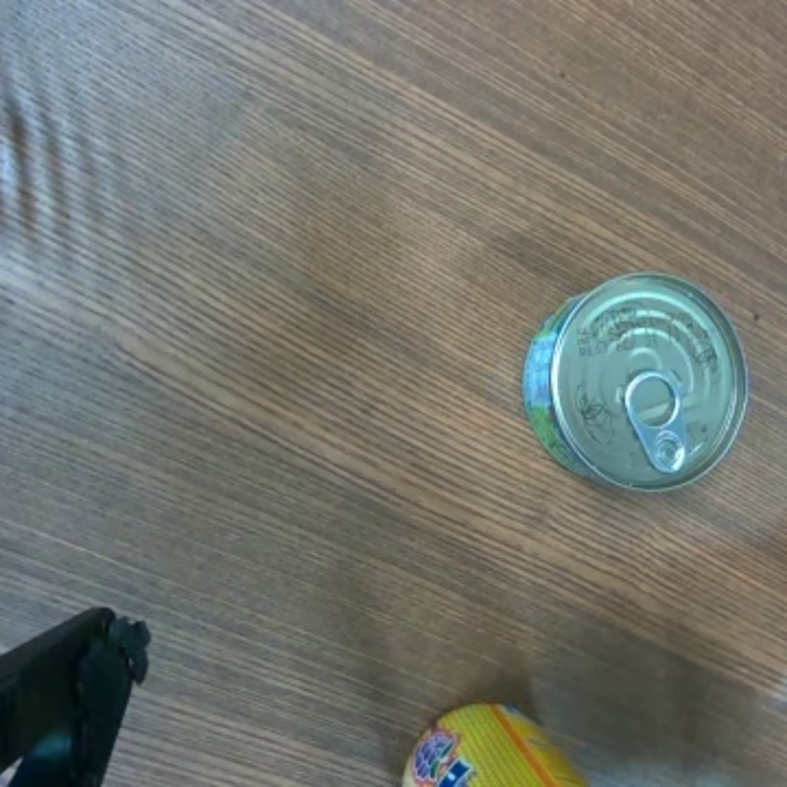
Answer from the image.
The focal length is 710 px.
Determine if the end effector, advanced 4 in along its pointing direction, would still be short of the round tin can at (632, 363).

Yes

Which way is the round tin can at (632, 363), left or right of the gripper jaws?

right

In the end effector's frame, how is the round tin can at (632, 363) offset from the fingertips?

2.0 in to the right, then 1.0 in down, then 6.1 in forward

